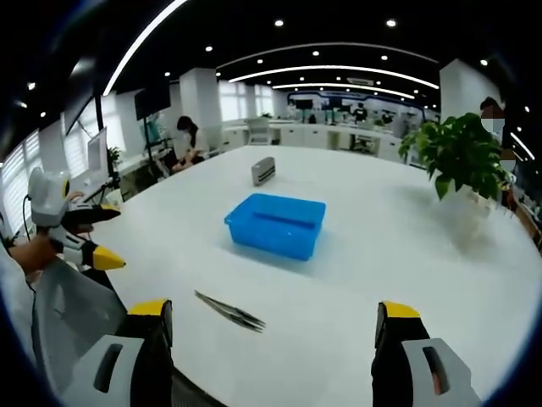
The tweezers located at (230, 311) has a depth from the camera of 22.1 cm.
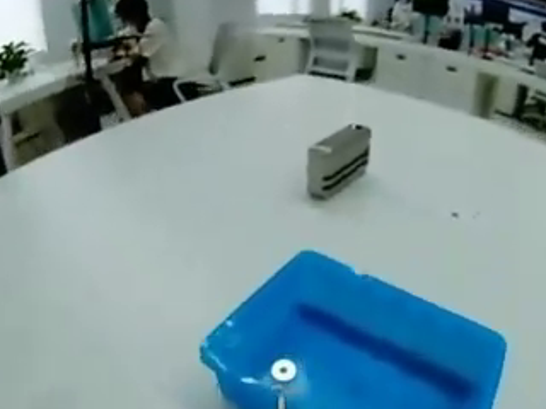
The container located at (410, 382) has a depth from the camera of 22.4 cm.
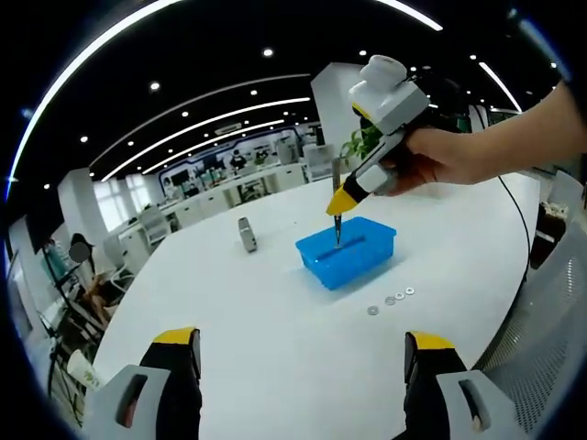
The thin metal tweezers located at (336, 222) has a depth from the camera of 25.6 cm.
